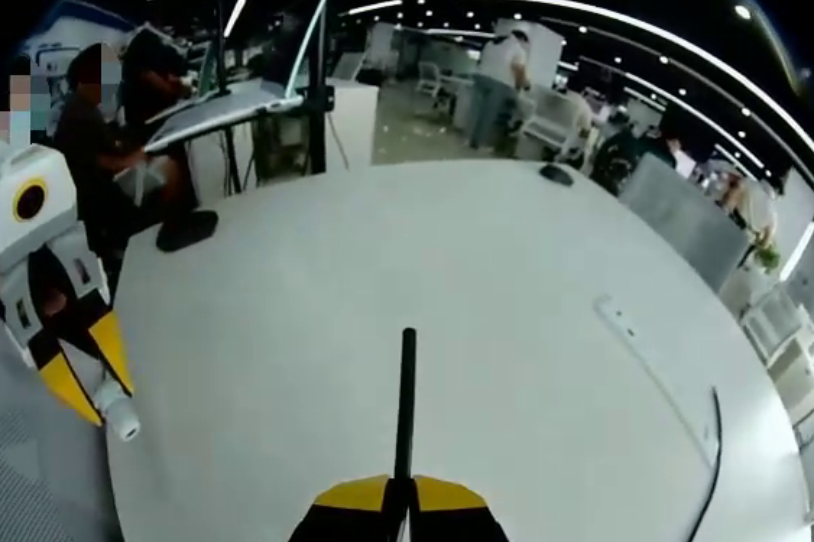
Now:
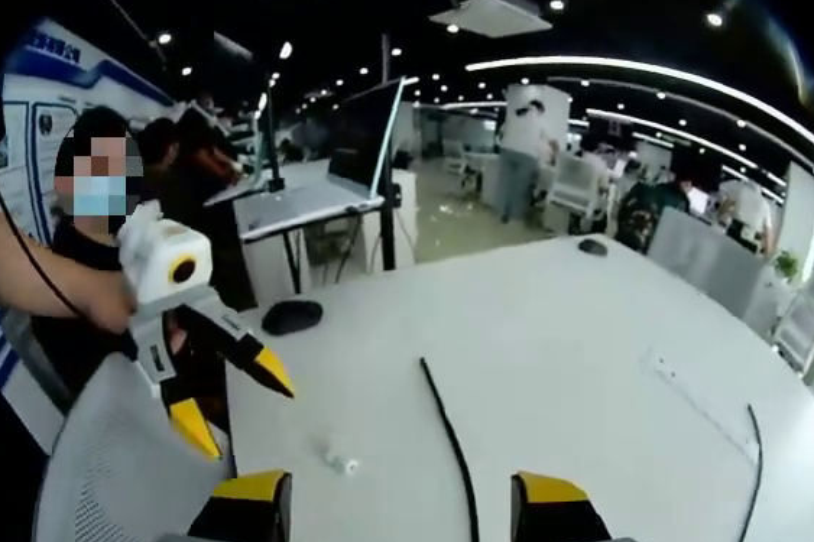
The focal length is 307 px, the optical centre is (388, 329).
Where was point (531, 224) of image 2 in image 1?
[501, 153]
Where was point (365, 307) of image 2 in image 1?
[267, 216]
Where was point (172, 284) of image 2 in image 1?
[21, 222]
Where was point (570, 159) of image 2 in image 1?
[551, 94]
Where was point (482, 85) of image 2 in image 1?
[470, 15]
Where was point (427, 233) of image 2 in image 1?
[393, 152]
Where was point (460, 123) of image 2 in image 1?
[443, 49]
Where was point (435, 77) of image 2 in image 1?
[421, 1]
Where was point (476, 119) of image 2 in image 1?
[460, 47]
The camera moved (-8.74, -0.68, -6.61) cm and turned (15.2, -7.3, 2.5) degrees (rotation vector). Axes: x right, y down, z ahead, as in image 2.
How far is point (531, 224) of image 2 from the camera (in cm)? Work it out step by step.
Same point in image 1: (501, 153)
Lens distortion: too large to triangulate
Depth ≈ 326.5 cm
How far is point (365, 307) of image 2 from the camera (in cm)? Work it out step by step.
Same point in image 1: (267, 216)
Lens distortion: too large to triangulate
Depth ≈ 51.6 cm
